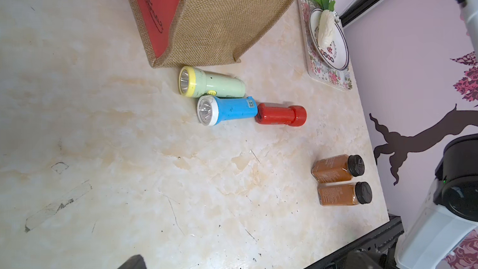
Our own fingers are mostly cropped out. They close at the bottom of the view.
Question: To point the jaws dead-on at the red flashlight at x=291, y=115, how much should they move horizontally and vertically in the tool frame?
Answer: Right 103 mm, down 58 mm

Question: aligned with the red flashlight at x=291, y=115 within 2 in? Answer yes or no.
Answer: No

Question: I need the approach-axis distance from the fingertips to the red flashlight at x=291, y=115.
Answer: Roughly 380 mm

